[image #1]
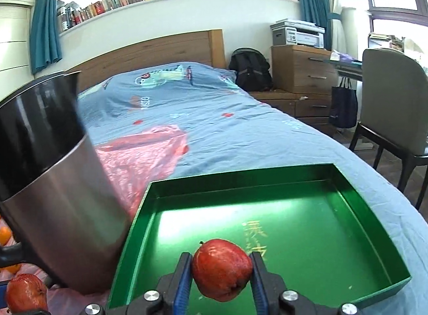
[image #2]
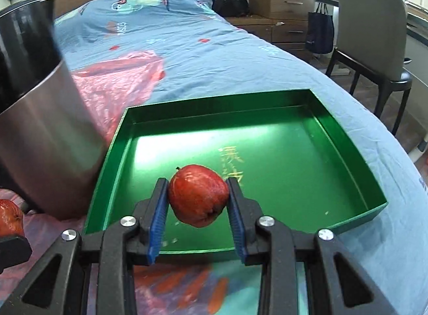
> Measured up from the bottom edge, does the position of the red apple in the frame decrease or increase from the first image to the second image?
Increase
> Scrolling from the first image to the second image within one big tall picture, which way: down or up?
Down
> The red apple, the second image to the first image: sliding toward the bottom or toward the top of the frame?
Toward the bottom
